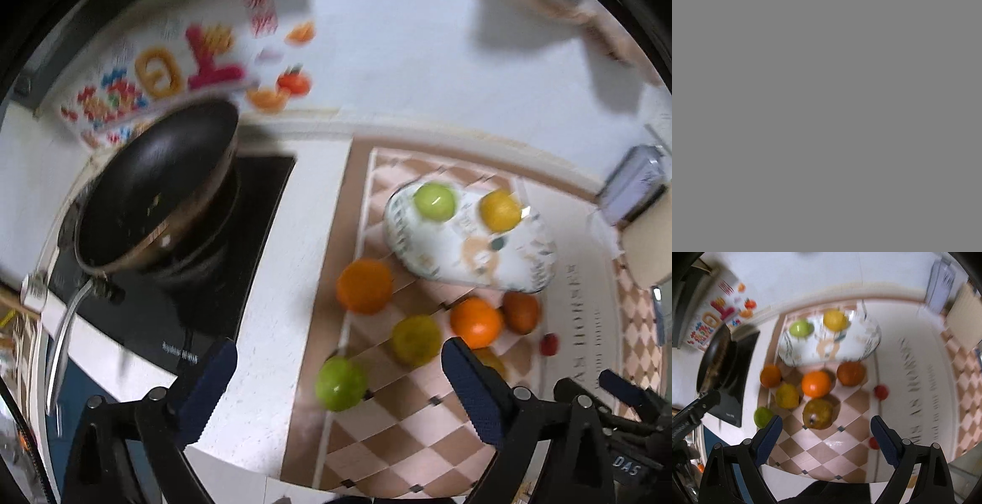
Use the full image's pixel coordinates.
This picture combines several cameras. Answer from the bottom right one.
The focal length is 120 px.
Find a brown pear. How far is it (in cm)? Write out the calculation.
Location: (818, 413)
Edges: (802, 412), (833, 415)
Size in pixels = √((833 − 802)² + (415 − 412)²) = 31 px
Real size ≈ 5.9 cm
Distance from the camera = focal length × real size / size in pixels = 120 × 5.9 / 31 = 22.8 cm
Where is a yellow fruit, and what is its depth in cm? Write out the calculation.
Location: (787, 396)
Edges: (786, 409), (787, 383)
Size in pixels = √((787 − 786)² + (409 − 383)²) = 26 px
Real size ≈ 5.7 cm
Distance from the camera = focal length × real size / size in pixels = 120 × 5.7 / 26 = 26.3 cm
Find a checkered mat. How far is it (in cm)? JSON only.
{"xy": [819, 448], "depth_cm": 24.4}
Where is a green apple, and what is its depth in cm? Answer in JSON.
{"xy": [800, 327], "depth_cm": 29.0}
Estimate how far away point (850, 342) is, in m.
0.283
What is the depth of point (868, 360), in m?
0.266
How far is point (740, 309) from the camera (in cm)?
35.6
